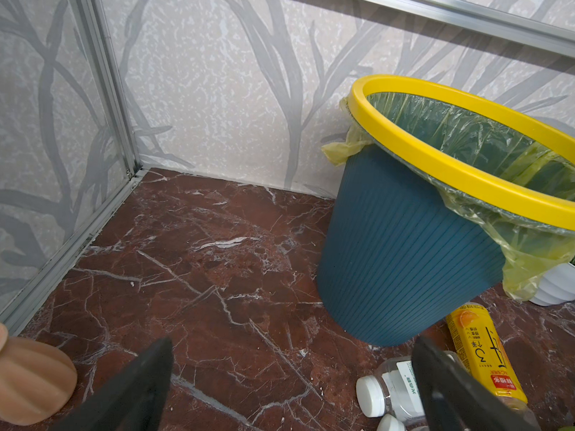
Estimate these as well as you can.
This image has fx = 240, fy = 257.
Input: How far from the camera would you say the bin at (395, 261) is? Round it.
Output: roughly 10 inches
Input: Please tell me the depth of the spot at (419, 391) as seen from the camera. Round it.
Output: roughly 3 inches
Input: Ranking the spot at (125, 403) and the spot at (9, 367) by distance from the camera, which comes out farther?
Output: the spot at (9, 367)
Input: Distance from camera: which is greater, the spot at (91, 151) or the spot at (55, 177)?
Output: the spot at (91, 151)
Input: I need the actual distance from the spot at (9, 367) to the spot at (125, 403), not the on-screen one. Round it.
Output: roughly 10 inches
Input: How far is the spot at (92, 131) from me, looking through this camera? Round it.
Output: roughly 19 inches
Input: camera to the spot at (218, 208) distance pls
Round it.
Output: roughly 21 inches
